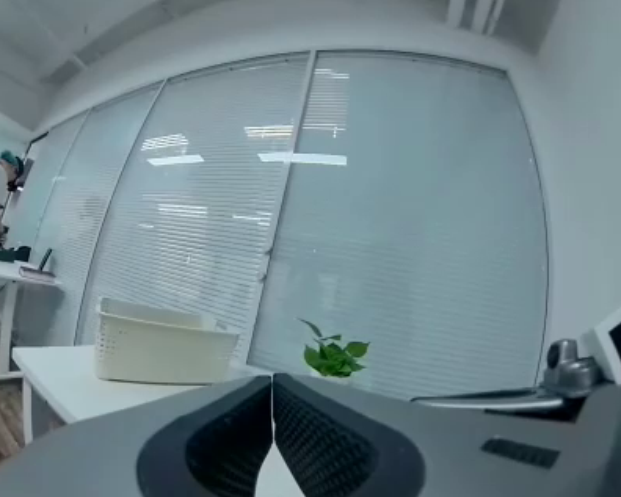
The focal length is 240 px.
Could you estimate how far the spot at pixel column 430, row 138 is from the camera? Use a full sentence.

Looking through the camera, the spot at pixel column 430, row 138 is about 935 millimeters away.

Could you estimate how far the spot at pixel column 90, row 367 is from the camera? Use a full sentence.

Looking through the camera, the spot at pixel column 90, row 367 is about 348 millimeters away.

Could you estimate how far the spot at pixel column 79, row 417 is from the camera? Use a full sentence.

Looking through the camera, the spot at pixel column 79, row 417 is about 198 millimeters away.

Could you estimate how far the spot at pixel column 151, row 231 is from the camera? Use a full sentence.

Looking through the camera, the spot at pixel column 151, row 231 is about 1016 millimeters away.

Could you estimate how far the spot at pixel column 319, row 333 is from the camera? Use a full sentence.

Looking through the camera, the spot at pixel column 319, row 333 is about 623 millimeters away.

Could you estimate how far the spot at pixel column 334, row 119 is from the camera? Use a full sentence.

Looking through the camera, the spot at pixel column 334, row 119 is about 1025 millimeters away.

